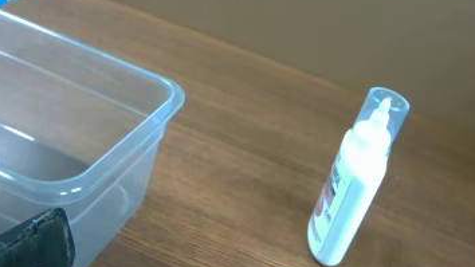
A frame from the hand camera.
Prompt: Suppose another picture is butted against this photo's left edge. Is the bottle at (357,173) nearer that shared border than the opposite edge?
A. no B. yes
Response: A

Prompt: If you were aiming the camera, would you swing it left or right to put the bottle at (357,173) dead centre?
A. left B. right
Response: B

